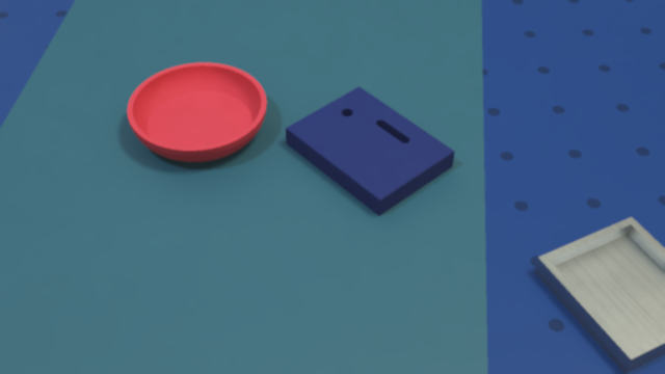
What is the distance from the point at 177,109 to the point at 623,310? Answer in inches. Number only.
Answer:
11.7
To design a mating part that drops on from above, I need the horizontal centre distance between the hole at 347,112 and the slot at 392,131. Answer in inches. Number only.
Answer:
1.3
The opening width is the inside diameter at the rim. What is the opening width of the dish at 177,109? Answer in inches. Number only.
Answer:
3.1
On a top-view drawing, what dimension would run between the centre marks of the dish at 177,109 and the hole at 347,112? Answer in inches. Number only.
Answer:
3.7
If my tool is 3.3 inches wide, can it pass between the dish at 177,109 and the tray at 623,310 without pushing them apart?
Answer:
yes
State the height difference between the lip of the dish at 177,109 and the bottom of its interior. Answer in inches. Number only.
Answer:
0.6
